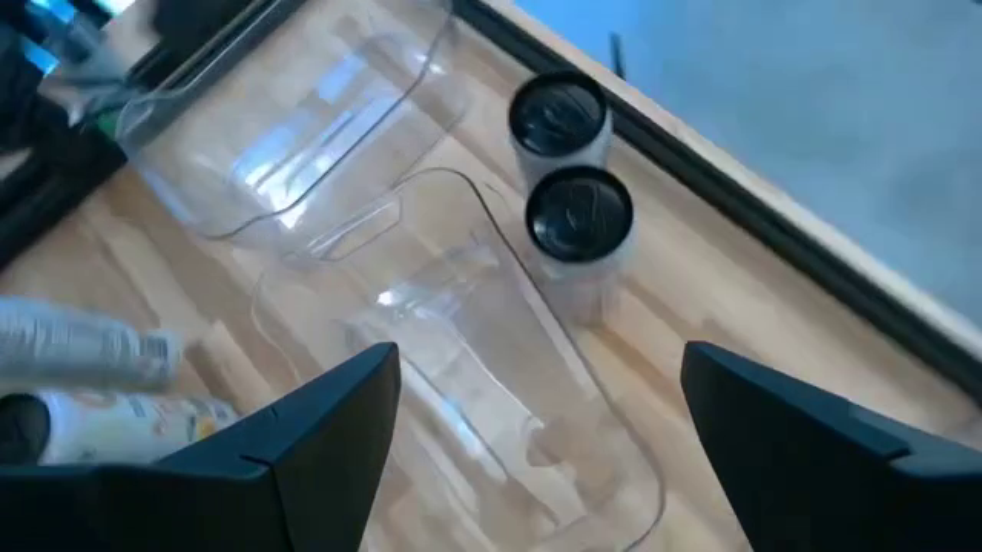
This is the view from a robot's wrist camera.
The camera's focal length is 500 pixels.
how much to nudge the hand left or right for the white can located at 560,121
It's 2 centimetres right.
